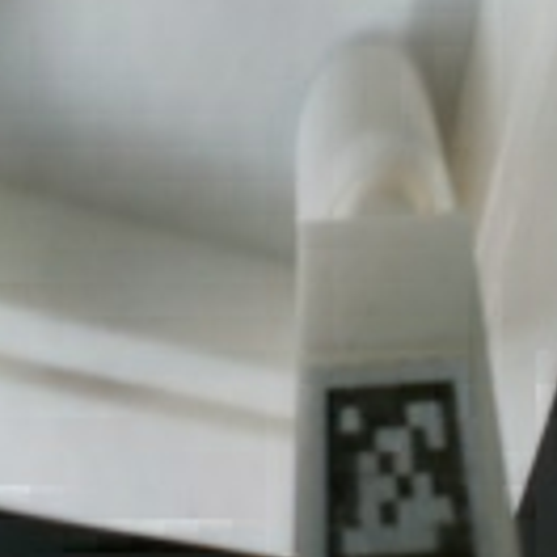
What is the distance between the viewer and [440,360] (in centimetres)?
10.0

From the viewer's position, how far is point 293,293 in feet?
0.511

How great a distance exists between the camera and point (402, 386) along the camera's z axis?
9.9 centimetres

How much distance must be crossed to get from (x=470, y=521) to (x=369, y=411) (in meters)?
0.018

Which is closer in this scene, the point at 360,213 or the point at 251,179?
the point at 360,213

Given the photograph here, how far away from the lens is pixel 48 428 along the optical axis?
145mm

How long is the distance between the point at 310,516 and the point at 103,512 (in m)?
0.076

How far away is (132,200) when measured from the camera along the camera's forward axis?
6.14 inches

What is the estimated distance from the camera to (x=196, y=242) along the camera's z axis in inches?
6.23

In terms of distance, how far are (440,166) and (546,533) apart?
101 millimetres

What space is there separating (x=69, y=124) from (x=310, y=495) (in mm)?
84

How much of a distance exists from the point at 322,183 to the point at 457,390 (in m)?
0.041

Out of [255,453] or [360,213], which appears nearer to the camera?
[360,213]

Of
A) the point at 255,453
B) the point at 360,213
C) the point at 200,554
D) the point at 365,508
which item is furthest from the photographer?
the point at 200,554

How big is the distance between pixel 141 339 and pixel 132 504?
2.6 cm

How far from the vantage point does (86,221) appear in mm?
154

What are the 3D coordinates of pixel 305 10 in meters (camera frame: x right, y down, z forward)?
(0.006, -0.032, 0.143)

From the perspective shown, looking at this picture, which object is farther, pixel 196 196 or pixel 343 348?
pixel 196 196

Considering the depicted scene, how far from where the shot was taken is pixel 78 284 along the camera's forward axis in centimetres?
14.2

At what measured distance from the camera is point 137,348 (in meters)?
0.138

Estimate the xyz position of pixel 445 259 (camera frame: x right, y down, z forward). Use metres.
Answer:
(0.028, -0.002, 0.109)

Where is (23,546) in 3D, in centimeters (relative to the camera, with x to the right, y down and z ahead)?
(-7.0, 4.2, 19.1)

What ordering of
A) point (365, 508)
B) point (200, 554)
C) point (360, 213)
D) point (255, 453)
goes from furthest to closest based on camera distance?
point (200, 554) > point (255, 453) > point (360, 213) > point (365, 508)
